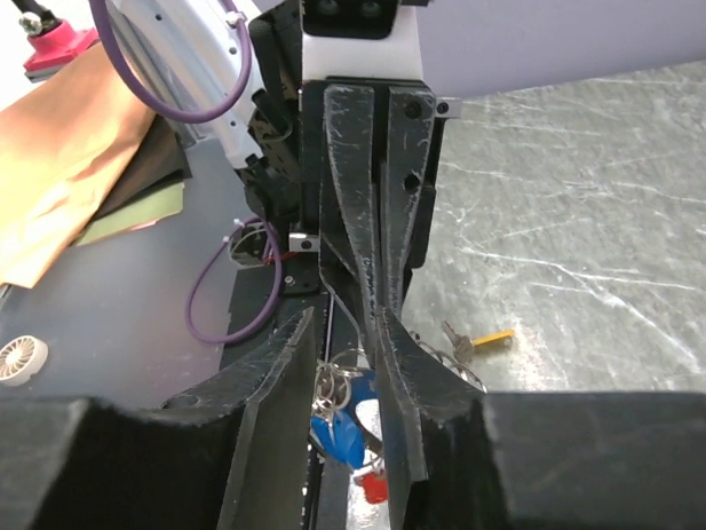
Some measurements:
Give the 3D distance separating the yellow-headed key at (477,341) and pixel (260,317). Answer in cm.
24.1
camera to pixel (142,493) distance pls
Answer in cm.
4.3
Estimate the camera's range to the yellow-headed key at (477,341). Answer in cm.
43.9
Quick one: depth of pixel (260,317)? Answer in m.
0.516
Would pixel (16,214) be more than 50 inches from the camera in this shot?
no
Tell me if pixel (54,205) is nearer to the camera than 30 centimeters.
no
